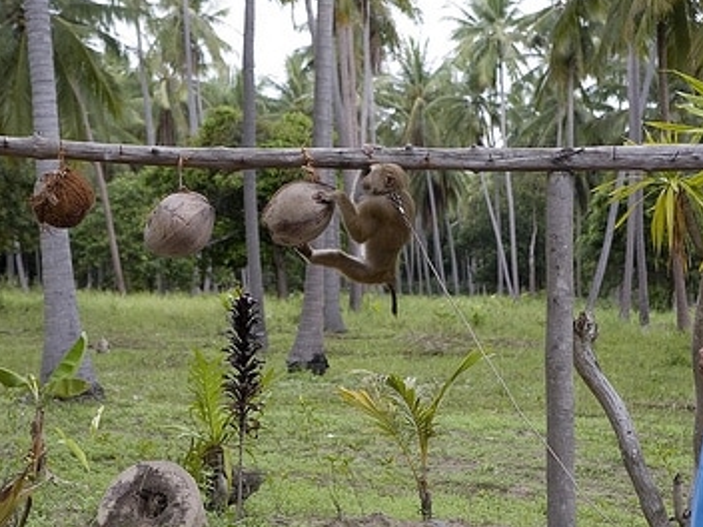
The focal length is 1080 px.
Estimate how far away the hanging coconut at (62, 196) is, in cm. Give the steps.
Endpoints: (62, 163), (62, 229)
True size ≈ 21.2 cm
Size in pixels = 229 − 163 = 66 px
Distance = focal length × true size / size in pixels = 1080 × 21.2 / 66 = 346.9 cm
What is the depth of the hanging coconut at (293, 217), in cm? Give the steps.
Endpoints: (262, 213), (332, 213)
True size ≈ 21.0 cm
Size in pixels = 332 − 262 = 70 px
Distance = focal length × true size / size in pixels = 1080 × 21.0 / 70 = 324.0 cm
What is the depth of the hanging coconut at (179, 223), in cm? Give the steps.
Endpoints: (144, 225), (214, 224)
True size ≈ 21.4 cm
Size in pixels = √((214 − 144)² + (225 − 224)²) = 70 px
Distance = focal length × true size / size in pixels = 1080 × 21.4 / 70 = 330.2 cm
